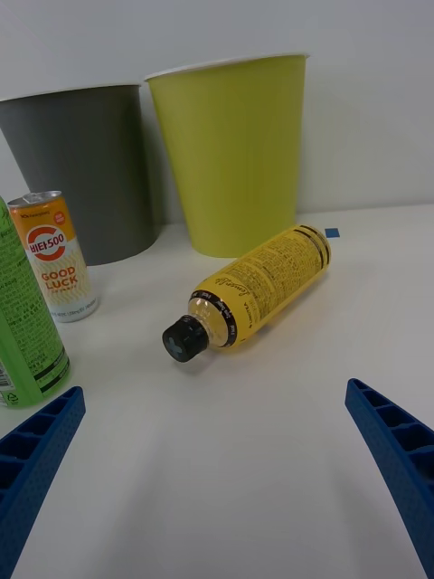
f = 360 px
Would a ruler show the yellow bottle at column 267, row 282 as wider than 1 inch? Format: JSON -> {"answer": true}
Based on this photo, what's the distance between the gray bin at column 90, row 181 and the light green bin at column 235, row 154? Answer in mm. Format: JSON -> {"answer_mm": 197}
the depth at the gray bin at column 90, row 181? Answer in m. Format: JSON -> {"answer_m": 0.469}
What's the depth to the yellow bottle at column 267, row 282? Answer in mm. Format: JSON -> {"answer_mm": 305}
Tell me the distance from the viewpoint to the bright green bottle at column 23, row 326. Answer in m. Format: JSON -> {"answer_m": 0.257}
